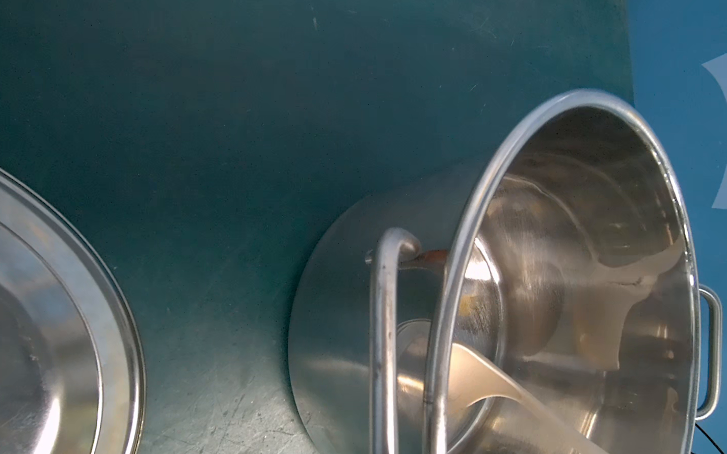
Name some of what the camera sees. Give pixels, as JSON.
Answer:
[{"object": "pot", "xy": [328, 327]}]

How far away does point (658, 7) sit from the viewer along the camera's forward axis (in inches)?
20.55

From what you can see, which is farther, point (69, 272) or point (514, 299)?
point (514, 299)

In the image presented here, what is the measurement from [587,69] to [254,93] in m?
0.459

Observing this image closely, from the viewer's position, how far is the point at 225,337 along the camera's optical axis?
0.741 feet

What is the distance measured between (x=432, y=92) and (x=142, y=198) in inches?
9.73

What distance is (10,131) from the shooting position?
0.188 meters

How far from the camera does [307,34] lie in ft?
0.888

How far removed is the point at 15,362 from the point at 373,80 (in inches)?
10.94

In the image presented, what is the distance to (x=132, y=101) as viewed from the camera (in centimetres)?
21.4

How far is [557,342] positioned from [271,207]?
276mm

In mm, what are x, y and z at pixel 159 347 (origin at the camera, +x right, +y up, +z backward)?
(-121, -69, -209)

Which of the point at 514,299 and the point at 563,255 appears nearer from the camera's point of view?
the point at 563,255

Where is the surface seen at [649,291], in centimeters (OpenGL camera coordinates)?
(21.9, -4.6, -24.2)

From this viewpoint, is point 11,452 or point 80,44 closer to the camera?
point 11,452

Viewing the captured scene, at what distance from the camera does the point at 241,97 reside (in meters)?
0.244

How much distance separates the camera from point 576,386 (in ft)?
0.914

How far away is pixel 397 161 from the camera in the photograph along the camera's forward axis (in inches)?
11.91
